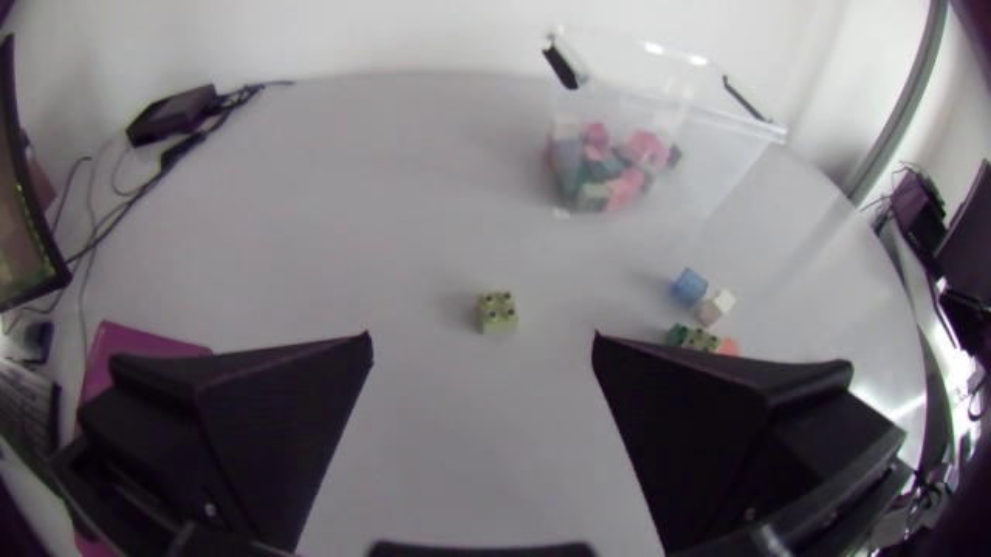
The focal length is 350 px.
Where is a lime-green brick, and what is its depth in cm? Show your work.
Location: (497, 302)
Endpoints: (495, 293), (500, 332)
Apparent size = sqrt((500 - 495)^2 + (332 - 293)^2) = 39 px
Physical size ≈ 3.4 cm
Depth = focal length * physical size / apparent size = 350 * 3.4 / 39 = 30.5 cm
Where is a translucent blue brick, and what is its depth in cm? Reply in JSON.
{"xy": [689, 287], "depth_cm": 32.0}
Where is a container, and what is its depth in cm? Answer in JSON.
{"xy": [658, 129], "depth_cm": 29.1}
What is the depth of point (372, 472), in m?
0.225
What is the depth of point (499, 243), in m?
0.371
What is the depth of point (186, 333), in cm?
27.2
